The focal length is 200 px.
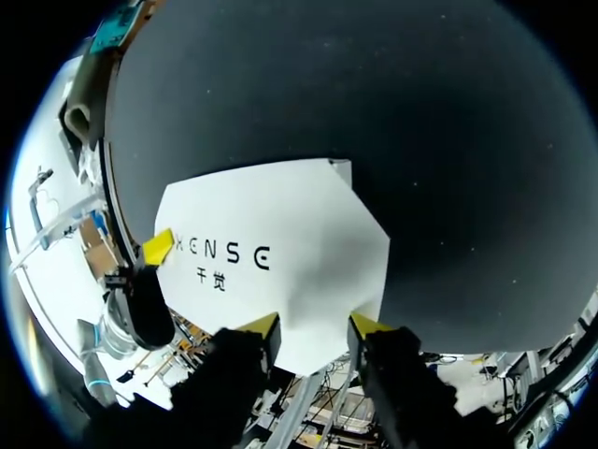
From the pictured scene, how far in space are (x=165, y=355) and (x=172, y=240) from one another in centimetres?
357.3

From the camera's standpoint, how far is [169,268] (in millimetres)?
194

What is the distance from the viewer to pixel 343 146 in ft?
0.427

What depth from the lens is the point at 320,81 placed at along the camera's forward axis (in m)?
0.112

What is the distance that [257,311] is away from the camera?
143mm

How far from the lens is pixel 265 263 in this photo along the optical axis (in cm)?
13.4

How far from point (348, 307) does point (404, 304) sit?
0.085m

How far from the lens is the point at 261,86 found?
12.8 cm

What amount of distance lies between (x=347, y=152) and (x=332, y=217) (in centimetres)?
5.5

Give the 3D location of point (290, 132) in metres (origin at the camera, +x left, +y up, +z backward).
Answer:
(0.017, 0.085, -0.140)

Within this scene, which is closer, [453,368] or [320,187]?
[320,187]

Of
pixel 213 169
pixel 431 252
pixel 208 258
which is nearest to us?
pixel 431 252

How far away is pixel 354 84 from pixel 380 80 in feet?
0.063

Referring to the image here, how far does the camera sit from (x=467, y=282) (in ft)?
0.431

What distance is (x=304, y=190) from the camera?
0.119 m

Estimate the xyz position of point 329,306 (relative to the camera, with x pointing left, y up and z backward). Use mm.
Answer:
(-11, -44, -121)

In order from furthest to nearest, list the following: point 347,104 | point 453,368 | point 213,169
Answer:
1. point 453,368
2. point 213,169
3. point 347,104

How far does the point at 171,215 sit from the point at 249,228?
0.423 feet

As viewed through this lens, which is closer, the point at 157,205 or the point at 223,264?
the point at 223,264

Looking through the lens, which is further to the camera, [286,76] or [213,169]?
[213,169]

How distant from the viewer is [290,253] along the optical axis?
0.126 m

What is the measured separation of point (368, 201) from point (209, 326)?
19.4 cm

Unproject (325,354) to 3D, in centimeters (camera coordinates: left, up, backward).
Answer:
(-1.0, -8.6, -12.8)
